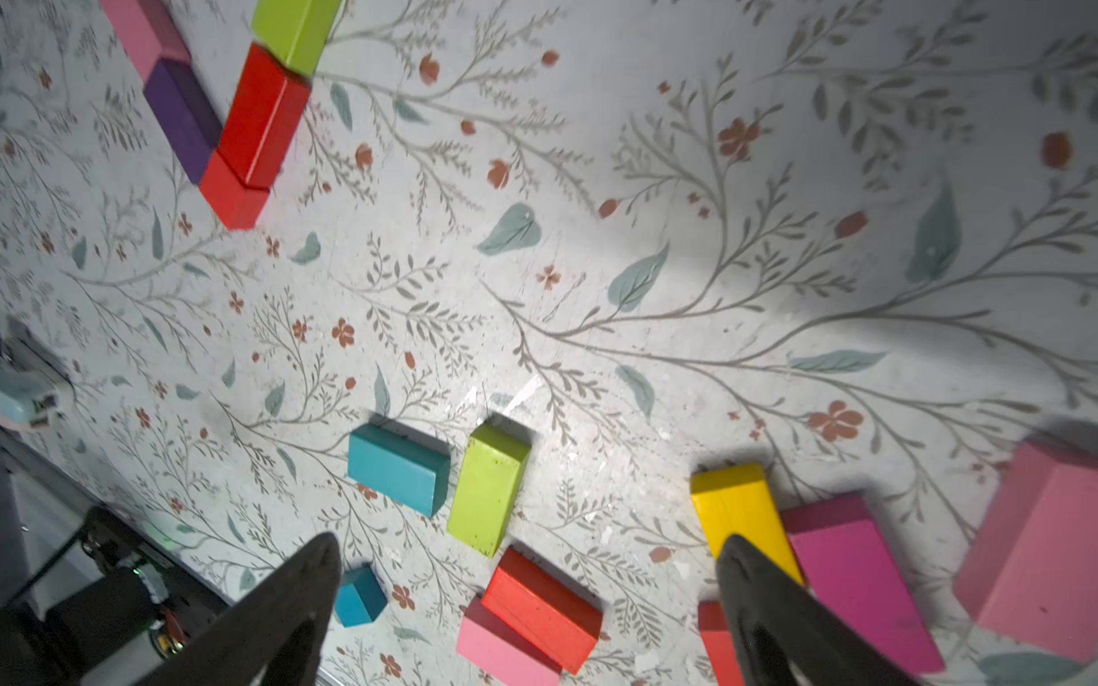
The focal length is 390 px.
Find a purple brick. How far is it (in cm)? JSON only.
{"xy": [177, 98], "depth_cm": 22.0}
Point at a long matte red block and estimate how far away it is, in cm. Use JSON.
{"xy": [715, 632], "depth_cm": 16.6}
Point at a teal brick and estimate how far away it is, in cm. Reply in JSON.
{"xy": [398, 467], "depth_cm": 21.5}
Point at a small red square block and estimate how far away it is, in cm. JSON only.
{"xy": [238, 201], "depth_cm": 21.8}
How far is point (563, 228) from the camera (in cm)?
17.1
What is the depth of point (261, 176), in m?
0.217
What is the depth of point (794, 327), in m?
0.147
